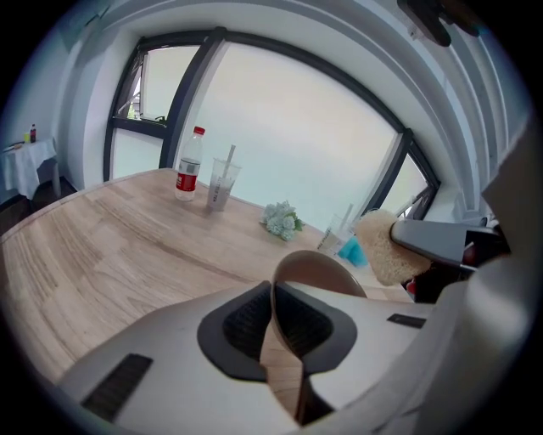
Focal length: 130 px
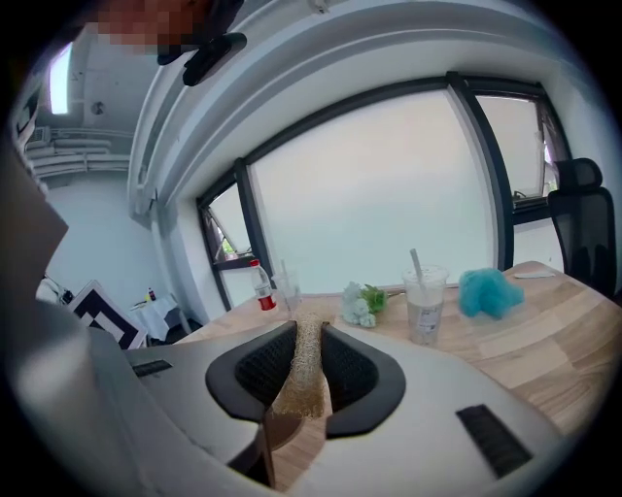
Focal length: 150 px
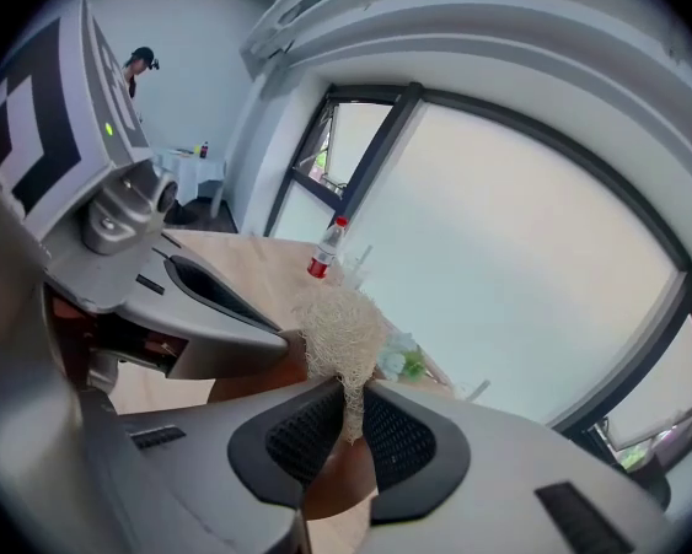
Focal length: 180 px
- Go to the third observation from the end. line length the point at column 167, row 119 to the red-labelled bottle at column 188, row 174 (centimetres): 74
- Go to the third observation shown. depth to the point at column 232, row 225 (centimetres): 184
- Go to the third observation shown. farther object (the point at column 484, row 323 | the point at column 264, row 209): point at column 264, row 209
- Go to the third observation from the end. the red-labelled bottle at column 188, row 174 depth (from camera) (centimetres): 32
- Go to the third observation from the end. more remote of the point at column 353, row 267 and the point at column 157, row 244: point at column 353, row 267
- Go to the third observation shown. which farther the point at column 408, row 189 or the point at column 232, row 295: point at column 408, row 189
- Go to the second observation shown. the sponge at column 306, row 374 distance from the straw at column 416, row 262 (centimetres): 26
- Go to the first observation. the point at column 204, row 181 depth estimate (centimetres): 88
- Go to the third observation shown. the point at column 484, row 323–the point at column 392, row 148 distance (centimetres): 105
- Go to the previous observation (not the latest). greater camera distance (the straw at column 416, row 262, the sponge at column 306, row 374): straw
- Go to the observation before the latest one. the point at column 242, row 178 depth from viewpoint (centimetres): 105
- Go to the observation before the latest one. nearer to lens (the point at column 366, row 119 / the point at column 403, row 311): point at column 403, row 311
